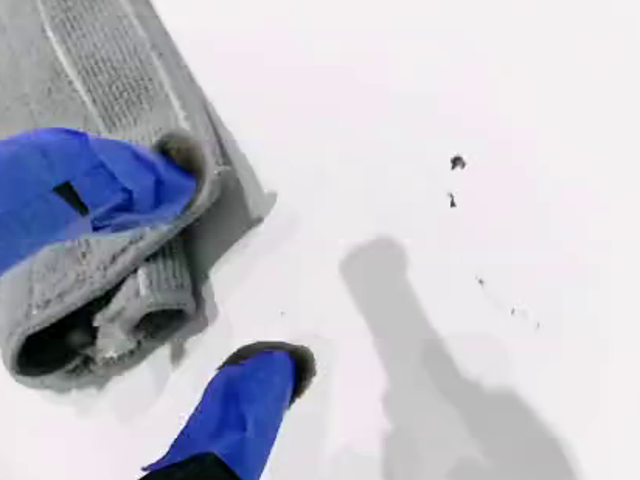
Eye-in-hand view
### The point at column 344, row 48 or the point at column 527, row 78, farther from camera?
the point at column 344, row 48

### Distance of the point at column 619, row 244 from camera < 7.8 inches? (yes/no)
yes

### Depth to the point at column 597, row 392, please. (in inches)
5.9 inches

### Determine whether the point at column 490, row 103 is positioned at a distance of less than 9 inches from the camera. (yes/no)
yes

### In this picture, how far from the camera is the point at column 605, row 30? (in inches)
6.2 inches

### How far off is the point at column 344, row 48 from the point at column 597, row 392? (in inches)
4.4 inches

